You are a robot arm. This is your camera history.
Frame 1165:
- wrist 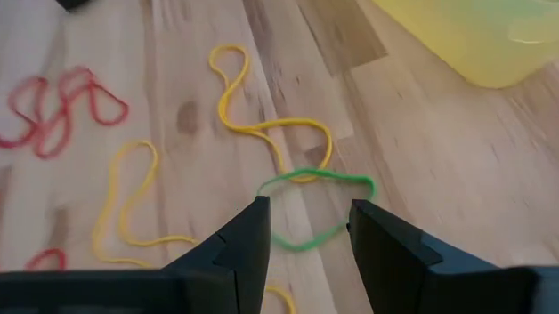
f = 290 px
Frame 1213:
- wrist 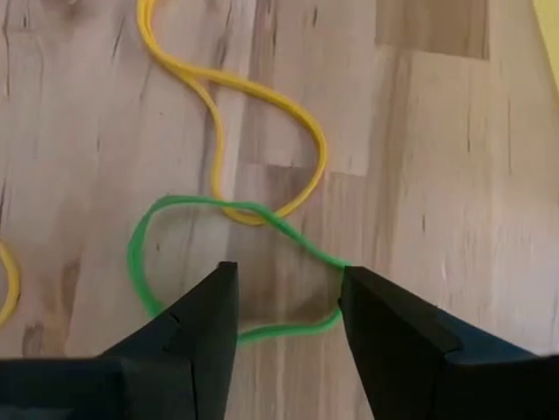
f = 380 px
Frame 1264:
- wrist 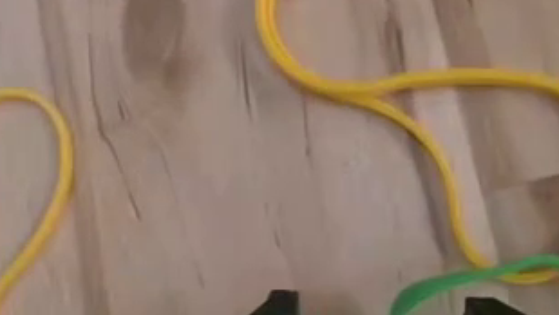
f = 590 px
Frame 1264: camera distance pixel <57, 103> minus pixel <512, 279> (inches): 1.5
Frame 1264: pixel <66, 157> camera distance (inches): 5.7
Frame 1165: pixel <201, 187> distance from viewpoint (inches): 7.5
